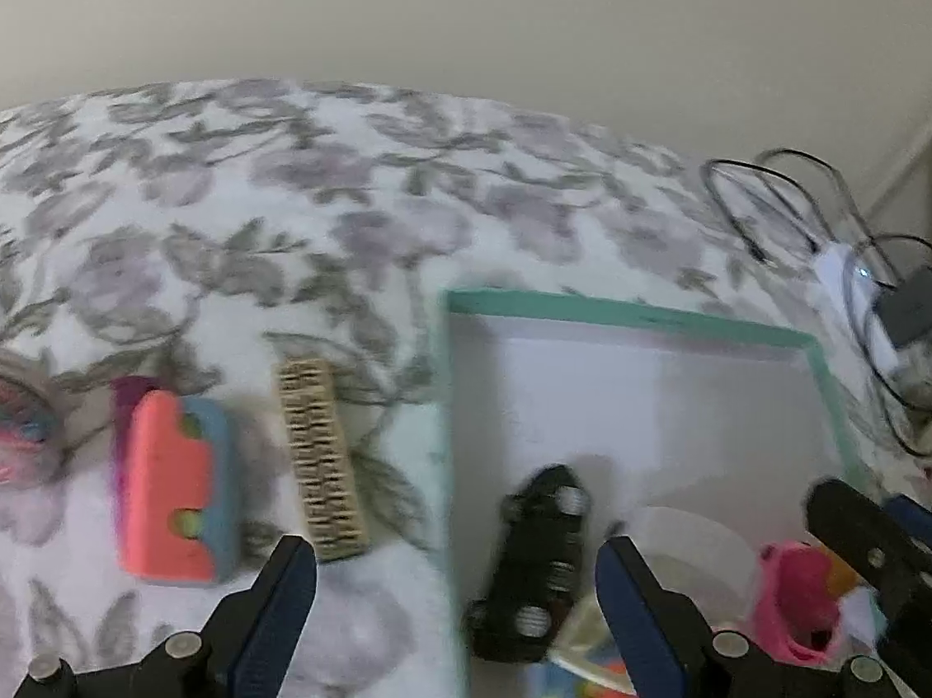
To end up at the box near (620, 315), should the patterned bar be nudged left or right? Answer: right
In the wrist camera image, does the cup need to be moved right or left to be at the toy car? Answer: left
Relative to the photo, should the toy car be pushed down or up so it arrives at the patterned bar? Answer: up
To place the box near (620, 315) at the block near (179, 488), which direction across the image would it travel, left or right? Answer: left
Assuming the box near (620, 315) stays put, should the cup be carried down or up in the picture to reach it? Answer: up
Suppose the cup doesn't move. Would the box near (620, 315) have to travel farther from the camera or closer to the camera to reach it? Answer: closer
